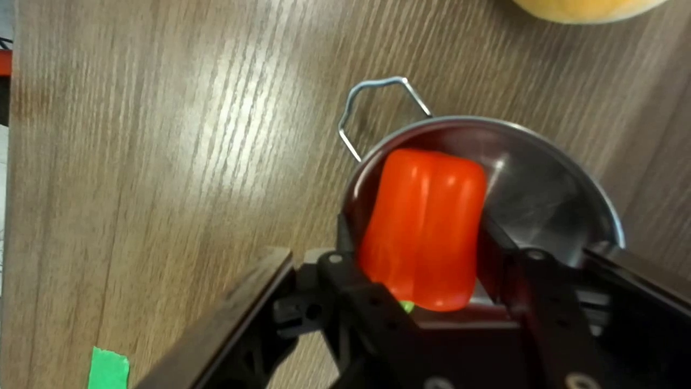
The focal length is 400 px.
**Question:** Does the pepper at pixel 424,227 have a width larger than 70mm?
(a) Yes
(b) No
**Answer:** (b) No

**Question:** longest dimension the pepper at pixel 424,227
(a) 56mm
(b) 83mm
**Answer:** (a) 56mm

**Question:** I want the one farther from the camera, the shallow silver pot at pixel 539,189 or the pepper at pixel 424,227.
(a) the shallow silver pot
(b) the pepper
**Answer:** (a) the shallow silver pot

